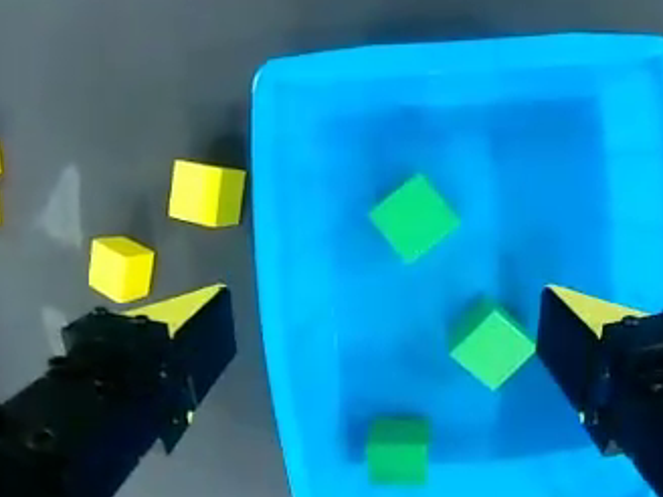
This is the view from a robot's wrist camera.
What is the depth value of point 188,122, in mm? 241 mm
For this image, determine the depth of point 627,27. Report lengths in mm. 169 mm
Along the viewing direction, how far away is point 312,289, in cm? 20.1 cm
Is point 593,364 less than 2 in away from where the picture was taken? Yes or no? no
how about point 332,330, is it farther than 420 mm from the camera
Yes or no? no
